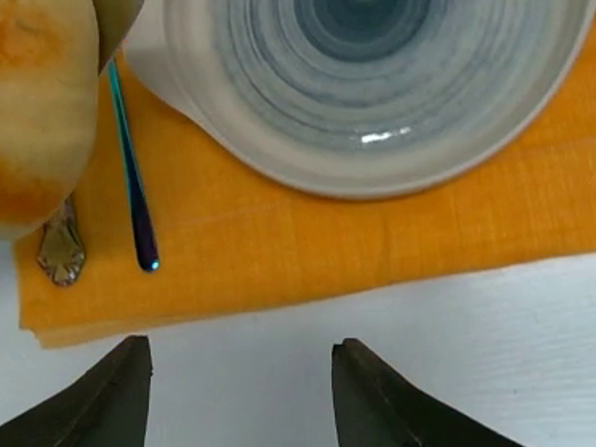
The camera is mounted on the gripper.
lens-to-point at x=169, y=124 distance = 31.1 cm
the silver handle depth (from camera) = 31.7 cm
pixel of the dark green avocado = not in the image
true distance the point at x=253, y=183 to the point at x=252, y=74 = 5.0 cm
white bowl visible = true
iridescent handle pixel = x=128, y=169
